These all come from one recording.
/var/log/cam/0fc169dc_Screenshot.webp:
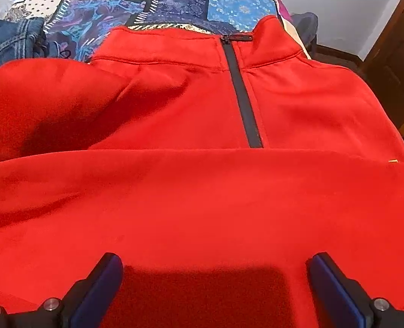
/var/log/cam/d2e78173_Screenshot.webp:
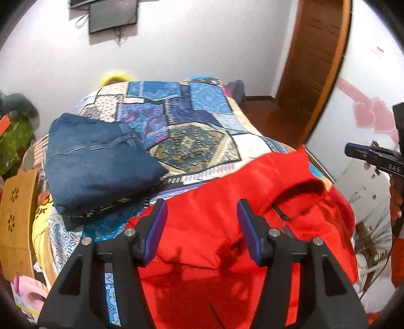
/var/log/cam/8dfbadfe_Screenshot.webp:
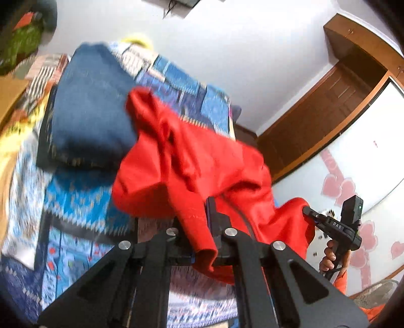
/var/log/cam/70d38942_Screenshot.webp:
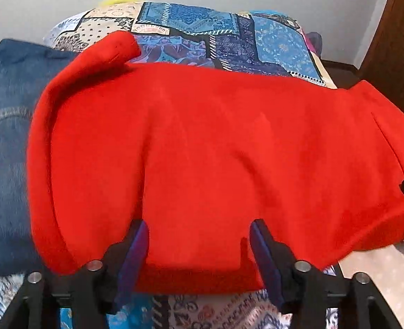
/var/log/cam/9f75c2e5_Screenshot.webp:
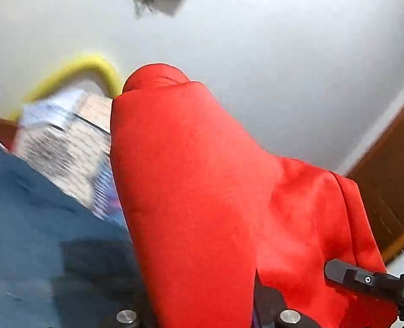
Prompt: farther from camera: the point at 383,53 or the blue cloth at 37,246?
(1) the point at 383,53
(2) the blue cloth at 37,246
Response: 1

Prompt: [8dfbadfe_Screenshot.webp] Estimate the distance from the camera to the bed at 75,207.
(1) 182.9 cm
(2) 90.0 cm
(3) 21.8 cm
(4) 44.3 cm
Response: 3

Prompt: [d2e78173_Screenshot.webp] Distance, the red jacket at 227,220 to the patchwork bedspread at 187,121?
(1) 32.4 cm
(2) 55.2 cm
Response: 1

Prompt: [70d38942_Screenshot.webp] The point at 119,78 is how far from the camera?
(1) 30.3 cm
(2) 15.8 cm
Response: 2

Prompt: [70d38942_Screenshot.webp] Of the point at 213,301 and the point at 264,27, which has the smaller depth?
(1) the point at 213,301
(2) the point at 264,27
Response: 1

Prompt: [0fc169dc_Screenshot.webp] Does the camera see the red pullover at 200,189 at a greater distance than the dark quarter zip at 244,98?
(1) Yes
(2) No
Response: 2

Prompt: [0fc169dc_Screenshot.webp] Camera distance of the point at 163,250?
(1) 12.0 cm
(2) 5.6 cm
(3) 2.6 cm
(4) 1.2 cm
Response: 1

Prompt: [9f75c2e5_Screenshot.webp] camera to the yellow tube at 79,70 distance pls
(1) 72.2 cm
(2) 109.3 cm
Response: 2

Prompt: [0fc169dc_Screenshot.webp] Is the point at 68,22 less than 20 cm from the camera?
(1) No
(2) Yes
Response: 1

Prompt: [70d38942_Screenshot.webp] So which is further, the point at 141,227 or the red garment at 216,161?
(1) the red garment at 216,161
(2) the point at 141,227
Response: 1

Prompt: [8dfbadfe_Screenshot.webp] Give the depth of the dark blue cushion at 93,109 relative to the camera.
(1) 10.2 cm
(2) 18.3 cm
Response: 2

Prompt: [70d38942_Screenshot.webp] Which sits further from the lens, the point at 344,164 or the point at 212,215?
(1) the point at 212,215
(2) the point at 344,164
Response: 2

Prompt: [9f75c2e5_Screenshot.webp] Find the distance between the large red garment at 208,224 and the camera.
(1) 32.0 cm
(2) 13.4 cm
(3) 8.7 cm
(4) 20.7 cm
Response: 3

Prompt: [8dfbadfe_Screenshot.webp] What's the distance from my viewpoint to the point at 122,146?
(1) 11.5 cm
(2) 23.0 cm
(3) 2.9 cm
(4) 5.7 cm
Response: 2

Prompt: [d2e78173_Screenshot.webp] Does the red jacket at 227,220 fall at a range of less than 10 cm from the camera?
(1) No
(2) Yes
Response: 1

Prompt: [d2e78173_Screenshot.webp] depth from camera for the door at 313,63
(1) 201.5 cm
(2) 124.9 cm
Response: 2

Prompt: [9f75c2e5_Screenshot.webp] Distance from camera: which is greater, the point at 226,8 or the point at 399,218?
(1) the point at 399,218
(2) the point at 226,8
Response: 1

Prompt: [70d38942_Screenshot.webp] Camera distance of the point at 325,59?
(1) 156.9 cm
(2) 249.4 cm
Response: 1

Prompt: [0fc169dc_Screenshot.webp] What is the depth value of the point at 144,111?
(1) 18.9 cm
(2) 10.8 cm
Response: 1

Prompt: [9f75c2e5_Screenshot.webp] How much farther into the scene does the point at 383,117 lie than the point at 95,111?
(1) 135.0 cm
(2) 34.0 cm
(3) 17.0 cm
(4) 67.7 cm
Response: 1

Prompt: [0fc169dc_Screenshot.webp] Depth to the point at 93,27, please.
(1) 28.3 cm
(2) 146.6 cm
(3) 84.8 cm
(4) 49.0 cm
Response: 1

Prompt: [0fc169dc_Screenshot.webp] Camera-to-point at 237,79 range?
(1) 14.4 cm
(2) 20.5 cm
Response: 2

